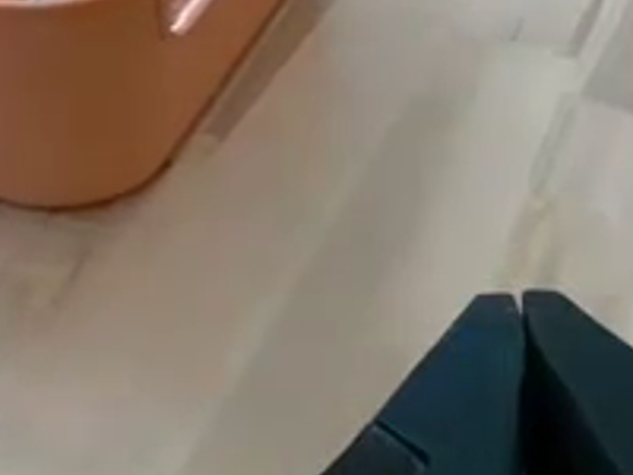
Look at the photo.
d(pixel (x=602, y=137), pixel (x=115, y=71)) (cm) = 15.2
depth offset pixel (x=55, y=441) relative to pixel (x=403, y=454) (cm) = 17.5
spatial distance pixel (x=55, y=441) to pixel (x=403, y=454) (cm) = 18.9
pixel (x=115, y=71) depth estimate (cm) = 26.3
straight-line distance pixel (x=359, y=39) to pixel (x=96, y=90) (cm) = 11.8
